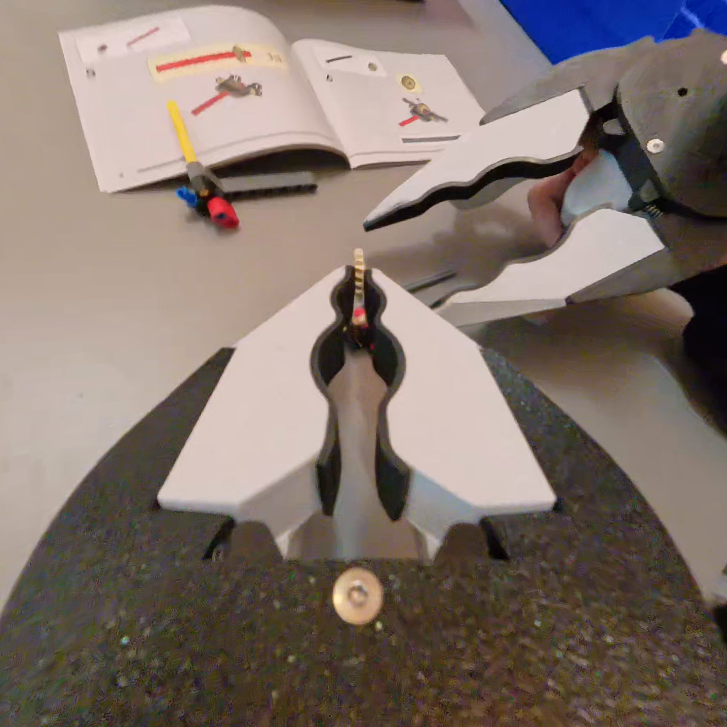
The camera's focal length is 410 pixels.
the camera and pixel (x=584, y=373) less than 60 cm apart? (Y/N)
Y
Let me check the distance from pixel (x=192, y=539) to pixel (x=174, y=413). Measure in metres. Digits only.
0.027
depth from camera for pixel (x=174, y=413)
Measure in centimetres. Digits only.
8.1
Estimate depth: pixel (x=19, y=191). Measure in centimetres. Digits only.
15.9
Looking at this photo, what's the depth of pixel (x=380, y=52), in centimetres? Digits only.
27.1
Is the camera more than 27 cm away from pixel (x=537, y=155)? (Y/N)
N
